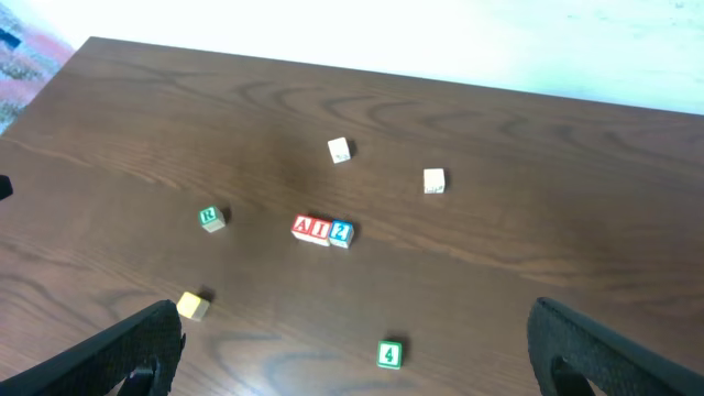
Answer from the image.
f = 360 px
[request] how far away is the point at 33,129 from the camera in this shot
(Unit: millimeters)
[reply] 797 millimeters from the camera.
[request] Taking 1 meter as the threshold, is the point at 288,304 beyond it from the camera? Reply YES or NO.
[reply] NO
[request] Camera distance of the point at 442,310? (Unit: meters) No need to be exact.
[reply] 0.50 meters.
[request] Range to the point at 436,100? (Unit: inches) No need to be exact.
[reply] The point at 436,100 sits about 27 inches away.
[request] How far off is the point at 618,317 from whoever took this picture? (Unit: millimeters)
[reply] Its depth is about 466 millimeters.
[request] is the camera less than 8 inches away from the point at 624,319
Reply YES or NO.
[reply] NO
